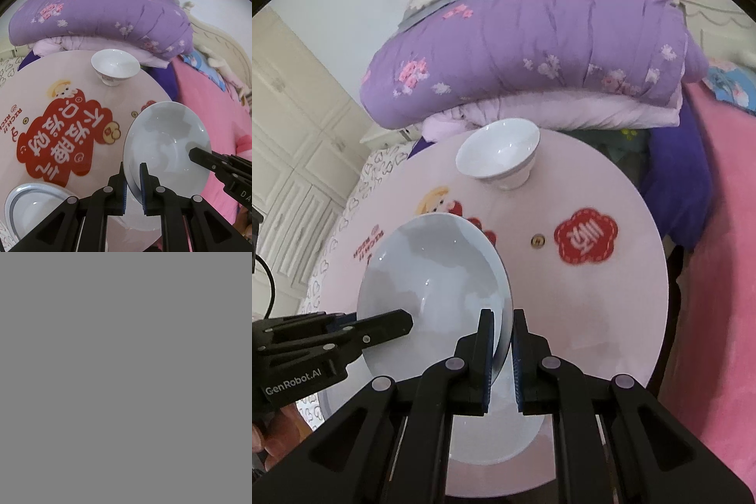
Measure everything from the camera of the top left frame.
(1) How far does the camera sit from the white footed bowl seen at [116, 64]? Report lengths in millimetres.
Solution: Roughly 344 mm.
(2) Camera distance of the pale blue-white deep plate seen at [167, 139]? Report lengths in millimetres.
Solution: The depth is 172 mm.
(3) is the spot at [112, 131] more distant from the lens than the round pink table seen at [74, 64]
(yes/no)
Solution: no
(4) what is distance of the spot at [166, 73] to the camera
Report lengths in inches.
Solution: I'd estimate 30.5 in.
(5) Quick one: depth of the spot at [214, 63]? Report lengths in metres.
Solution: Somewhere near 0.935 m.
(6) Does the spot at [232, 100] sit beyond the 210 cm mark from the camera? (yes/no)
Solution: no
